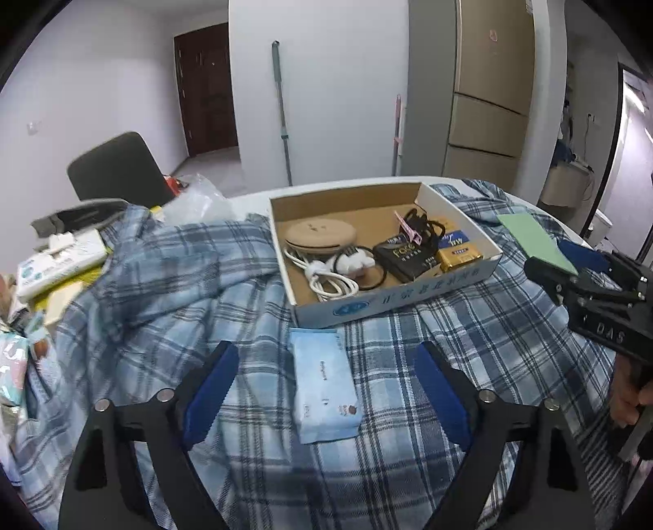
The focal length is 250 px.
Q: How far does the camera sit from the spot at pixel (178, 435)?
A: 5.2 cm
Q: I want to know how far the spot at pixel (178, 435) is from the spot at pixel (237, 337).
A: 15.8 cm
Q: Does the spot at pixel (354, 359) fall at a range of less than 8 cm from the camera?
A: no
